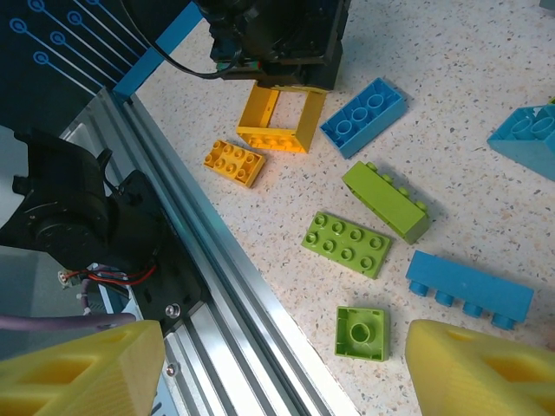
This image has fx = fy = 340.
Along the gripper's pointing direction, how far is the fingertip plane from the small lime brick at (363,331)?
About 9.9 centimeters

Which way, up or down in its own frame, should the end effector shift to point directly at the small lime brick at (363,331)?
Down

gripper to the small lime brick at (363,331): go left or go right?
Right

